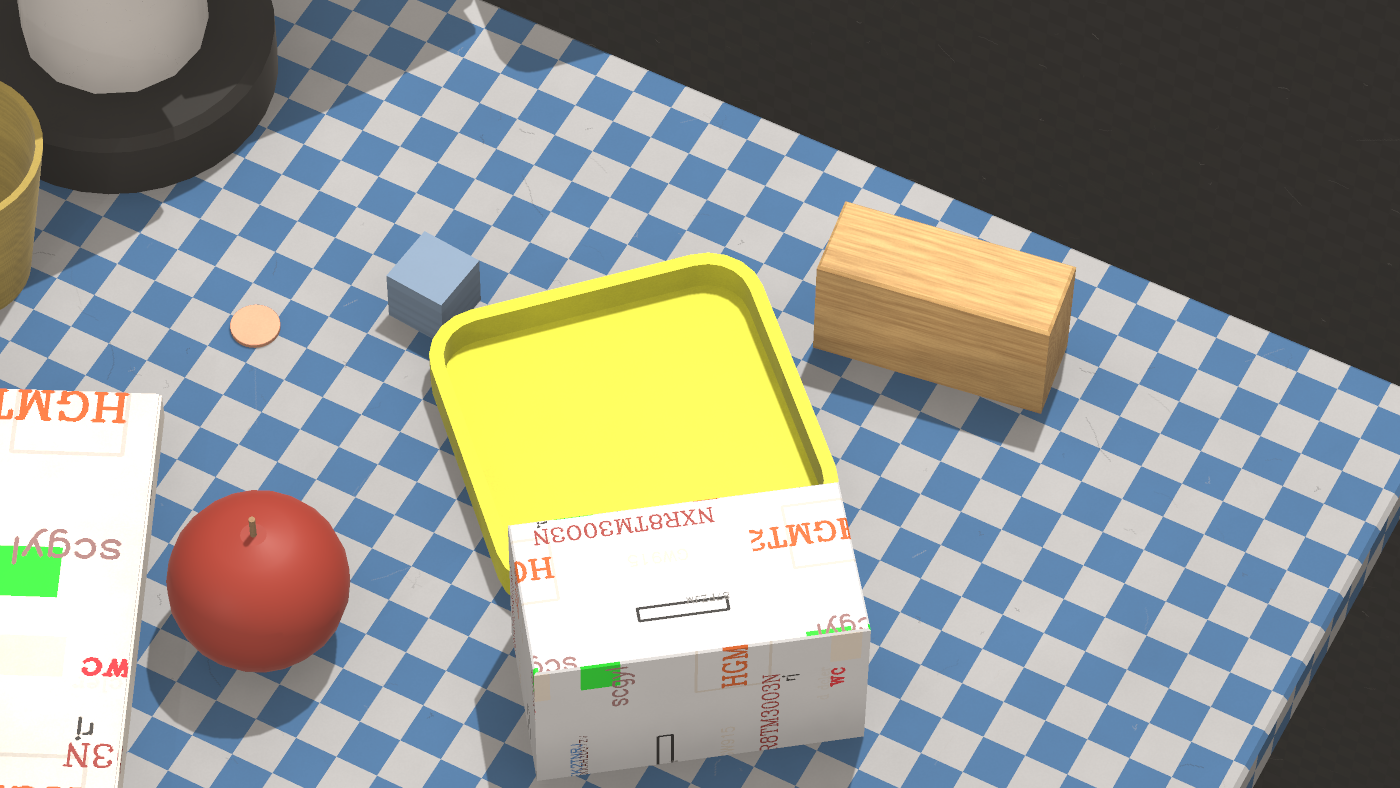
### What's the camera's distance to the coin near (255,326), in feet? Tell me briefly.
That's 6.9 feet.

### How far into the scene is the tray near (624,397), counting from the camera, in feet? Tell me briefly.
I'd estimate 6.8 feet.

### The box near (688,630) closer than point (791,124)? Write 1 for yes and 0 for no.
1

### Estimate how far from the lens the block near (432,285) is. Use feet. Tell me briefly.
Around 6.8 feet.

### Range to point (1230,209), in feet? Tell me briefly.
Looks like 8.1 feet.

